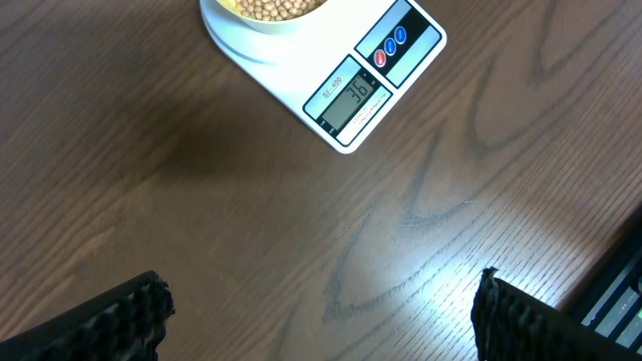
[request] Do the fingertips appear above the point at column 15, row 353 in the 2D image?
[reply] Yes.
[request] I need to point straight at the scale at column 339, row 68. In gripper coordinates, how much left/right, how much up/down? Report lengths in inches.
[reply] 0.6 in to the right; 1.3 in up.
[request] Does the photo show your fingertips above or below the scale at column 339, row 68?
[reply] Below.
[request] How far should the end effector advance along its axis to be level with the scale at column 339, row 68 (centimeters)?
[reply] 24.1 cm.
